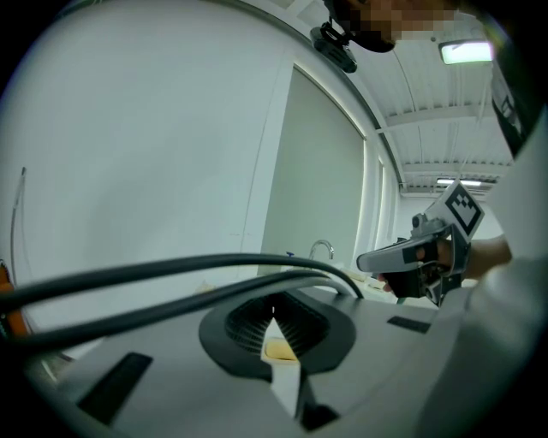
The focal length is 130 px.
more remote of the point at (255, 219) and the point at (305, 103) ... the point at (305, 103)
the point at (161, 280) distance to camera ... 0.357m
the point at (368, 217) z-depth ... 1.502m
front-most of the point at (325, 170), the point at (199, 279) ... the point at (199, 279)
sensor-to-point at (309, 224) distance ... 1.001m
